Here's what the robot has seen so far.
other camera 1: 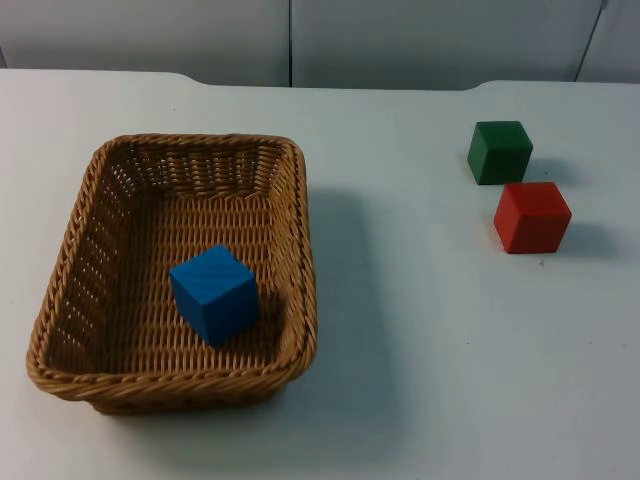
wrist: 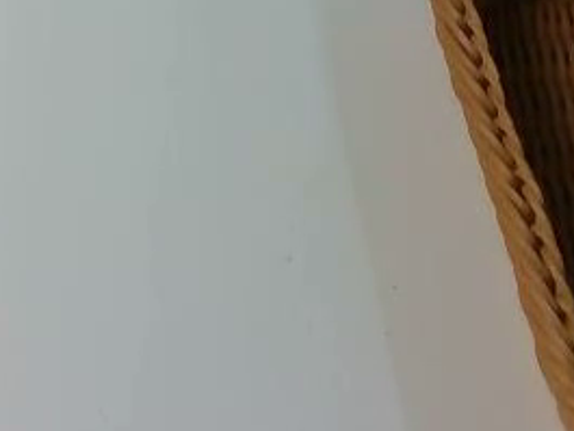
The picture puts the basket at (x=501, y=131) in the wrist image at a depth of 18.2 inches.
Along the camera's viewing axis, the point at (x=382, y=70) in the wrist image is 22.2 inches out.
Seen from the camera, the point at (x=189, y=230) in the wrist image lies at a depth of 19.6 inches.
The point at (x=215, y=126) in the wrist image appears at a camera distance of 21.1 inches.
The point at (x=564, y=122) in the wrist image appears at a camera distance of 21.4 inches.
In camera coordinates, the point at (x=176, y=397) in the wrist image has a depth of 17.8 inches.
